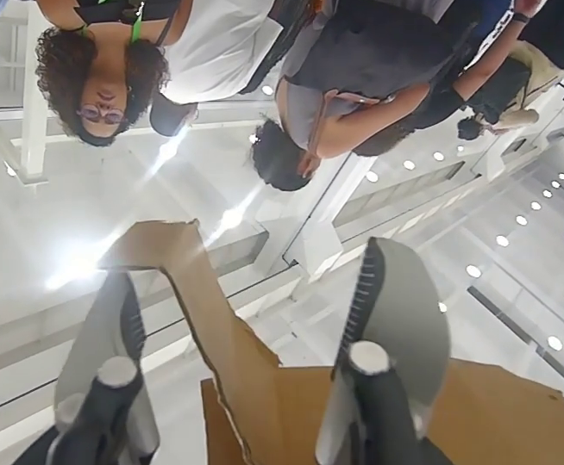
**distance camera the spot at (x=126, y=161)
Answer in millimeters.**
4942 mm.

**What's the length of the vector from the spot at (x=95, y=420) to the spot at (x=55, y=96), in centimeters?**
123.8 cm.

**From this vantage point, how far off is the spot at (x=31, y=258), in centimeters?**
415.5 cm.

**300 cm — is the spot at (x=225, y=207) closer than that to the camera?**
Nope.

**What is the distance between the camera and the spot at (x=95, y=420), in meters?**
0.073 m.

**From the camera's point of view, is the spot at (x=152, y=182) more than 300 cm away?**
Yep.

